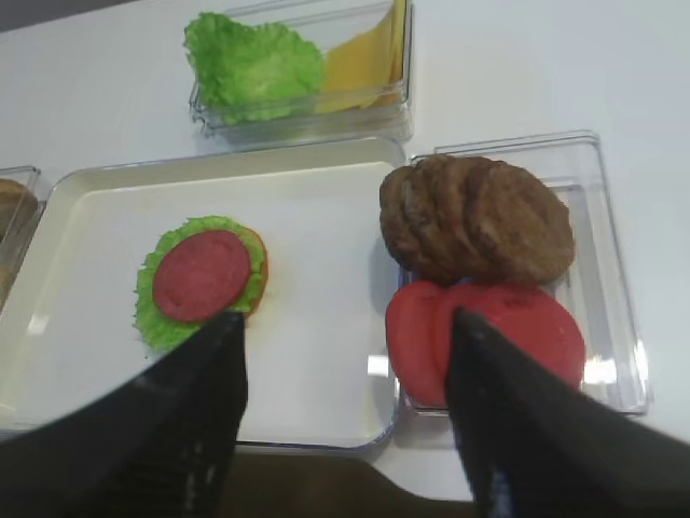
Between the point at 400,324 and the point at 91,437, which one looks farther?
the point at 400,324

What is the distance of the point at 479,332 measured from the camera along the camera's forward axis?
0.345 feet

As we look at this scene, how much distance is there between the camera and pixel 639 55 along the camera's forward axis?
1.467ft

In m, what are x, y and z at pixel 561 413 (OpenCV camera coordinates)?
(0.030, 0.024, 0.075)

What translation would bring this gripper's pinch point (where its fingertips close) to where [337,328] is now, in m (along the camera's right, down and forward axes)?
(-0.007, 0.040, 0.277)

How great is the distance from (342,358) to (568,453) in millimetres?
331

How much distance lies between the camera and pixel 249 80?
502mm

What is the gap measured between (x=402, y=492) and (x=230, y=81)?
1.229 ft

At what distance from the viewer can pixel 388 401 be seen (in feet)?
1.187

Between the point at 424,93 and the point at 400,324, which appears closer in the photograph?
the point at 400,324

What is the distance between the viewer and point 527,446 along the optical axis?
73 millimetres

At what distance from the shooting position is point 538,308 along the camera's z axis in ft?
1.134

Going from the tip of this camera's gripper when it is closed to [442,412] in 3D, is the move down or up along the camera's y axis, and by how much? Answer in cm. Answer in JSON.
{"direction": "down", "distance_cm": 7.6}

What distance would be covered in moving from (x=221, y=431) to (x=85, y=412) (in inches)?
1.30

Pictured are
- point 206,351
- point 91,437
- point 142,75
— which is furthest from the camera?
point 142,75

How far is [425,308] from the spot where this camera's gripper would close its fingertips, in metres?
0.222

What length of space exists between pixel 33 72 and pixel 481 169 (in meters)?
0.627

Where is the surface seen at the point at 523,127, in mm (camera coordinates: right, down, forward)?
(147, -96, 443)

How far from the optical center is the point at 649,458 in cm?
6.2

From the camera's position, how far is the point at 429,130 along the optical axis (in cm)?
47.0

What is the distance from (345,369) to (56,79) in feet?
1.815

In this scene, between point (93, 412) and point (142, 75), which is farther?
point (142, 75)

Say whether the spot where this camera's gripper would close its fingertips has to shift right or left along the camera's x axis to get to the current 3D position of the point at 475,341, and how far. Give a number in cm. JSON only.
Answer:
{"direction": "right", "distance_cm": 2.5}

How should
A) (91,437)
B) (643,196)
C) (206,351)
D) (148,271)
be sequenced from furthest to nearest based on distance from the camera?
(148,271)
(643,196)
(206,351)
(91,437)

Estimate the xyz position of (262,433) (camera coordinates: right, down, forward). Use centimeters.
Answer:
(-6.1, 13.6, 37.6)

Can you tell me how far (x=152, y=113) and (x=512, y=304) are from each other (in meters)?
0.441

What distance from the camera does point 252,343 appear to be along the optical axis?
41.3cm
